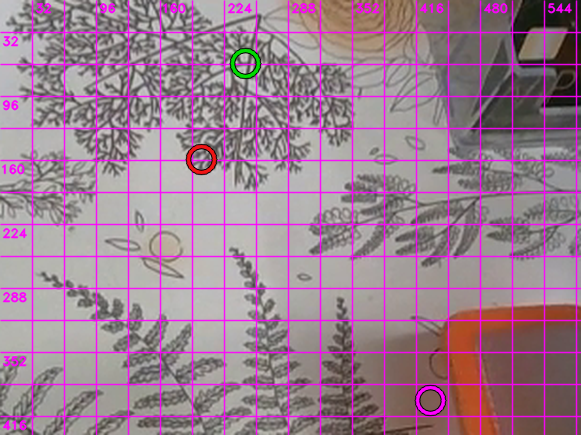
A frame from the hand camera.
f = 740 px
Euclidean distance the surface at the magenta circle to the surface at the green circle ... 96 millimeters
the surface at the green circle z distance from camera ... 192 millimeters
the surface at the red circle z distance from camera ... 181 millimeters
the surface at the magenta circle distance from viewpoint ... 176 millimeters
